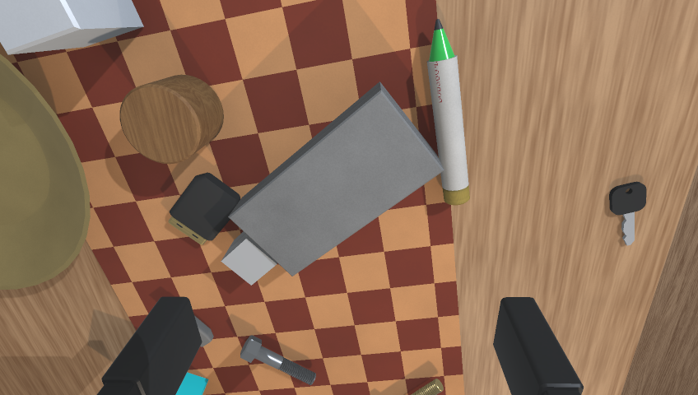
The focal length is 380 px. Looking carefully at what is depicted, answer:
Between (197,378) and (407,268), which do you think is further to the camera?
(197,378)

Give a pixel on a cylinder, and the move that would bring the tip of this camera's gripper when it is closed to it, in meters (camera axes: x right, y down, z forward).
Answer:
(171, 118), offset (-0.085, -0.077, 0.069)

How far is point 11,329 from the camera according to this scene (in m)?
0.306

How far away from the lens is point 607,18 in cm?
18.9

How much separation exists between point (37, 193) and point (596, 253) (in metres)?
0.366

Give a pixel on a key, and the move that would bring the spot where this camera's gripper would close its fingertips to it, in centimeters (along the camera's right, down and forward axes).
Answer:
(628, 206), offset (17.2, -3.3, 11.3)

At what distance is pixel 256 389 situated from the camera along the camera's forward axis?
31.9 cm

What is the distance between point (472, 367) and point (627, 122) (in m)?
0.205

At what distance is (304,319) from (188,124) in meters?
0.167

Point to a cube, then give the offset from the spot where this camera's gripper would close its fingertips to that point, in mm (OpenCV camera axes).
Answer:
(248, 259), offset (-60, 0, 116)

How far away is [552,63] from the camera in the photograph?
0.653 ft

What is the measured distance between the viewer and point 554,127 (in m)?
0.214

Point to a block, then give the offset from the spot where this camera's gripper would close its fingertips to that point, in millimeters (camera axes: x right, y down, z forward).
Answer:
(337, 182), offset (-4, -46, 87)

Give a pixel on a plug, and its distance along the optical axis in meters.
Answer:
[203, 208], 0.235 meters

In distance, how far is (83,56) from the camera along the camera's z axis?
0.683 ft

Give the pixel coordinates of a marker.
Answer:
[448, 118]

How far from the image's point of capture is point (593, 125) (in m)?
0.212

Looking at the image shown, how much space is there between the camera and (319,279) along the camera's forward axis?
0.266 m

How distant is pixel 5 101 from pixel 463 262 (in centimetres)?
29.6

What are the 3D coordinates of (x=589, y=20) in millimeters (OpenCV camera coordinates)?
(121, -89, 190)

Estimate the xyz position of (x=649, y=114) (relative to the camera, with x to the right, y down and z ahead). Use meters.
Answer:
(0.166, -0.046, 0.208)

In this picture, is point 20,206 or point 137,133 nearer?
point 137,133
